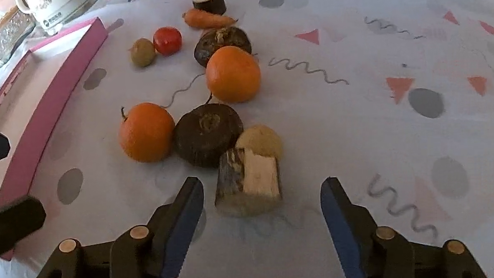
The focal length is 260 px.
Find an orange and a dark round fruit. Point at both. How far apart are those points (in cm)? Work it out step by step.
Orange: at (233, 71), depth ≈ 17.0 cm
Dark round fruit: at (209, 130), depth ≈ 15.0 cm
Difference in the image plane ≈ 3.9 cm
Depth difference = 17.0 - 15.0 = 2.0 cm
Straight-line distance = √(difference in the image plane² + depth difference²) = √(3.9² + 2.0²) = 4.4 cm
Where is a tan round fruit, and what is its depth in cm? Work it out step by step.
Position in the image: (261, 139)
Opposite edges: (242, 133), (282, 147)
Size in the image = √((282 - 242)² + (147 - 133)²) = 42 px
Real size ≈ 2.4 cm
Distance = focal length × real size / size in the image = 260 × 2.4 / 42 = 14.9 cm
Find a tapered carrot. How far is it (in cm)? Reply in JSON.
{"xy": [196, 18], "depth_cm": 25.6}
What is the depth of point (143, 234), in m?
0.07
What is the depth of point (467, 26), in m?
0.22
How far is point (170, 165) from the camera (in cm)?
16.0
